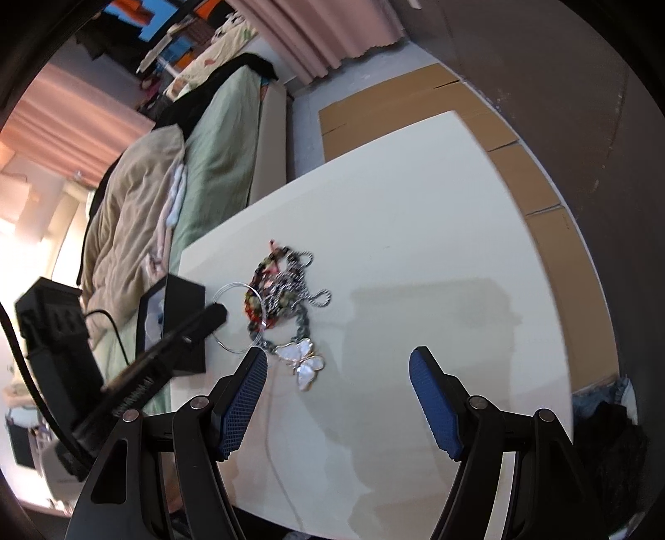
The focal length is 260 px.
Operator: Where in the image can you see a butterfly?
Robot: (301, 361)
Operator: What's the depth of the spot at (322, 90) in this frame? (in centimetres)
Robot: Roughly 114.8 centimeters.
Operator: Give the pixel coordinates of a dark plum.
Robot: No dark plum in view, so I can't say.
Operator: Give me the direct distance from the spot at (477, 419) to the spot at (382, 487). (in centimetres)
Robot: ~12.5 centimeters
